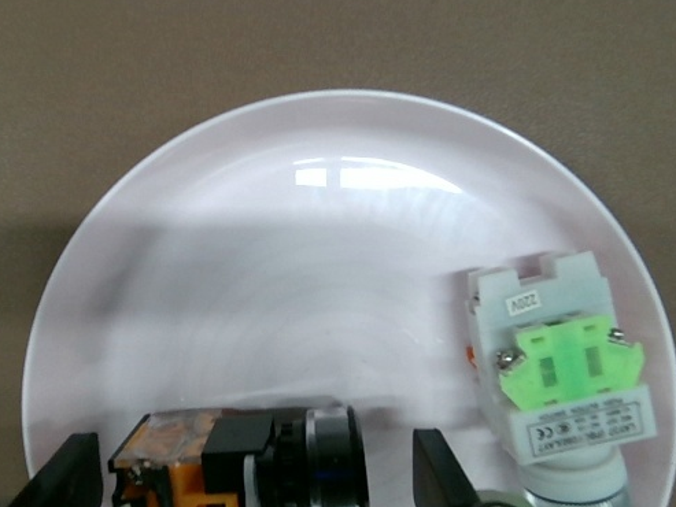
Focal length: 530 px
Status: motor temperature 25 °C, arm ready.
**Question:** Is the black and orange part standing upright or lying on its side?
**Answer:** It is lying on its side.

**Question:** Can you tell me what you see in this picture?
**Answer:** A black and orange electrical part and a white and green one marked 220V sit on a shiny pale plate on a brown surface, with two black gripper fingers at the bottom edge.

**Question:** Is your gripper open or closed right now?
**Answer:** It's open.

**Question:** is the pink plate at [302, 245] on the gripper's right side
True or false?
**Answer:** True

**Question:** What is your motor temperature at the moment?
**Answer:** My motor temperature is 25 °C.

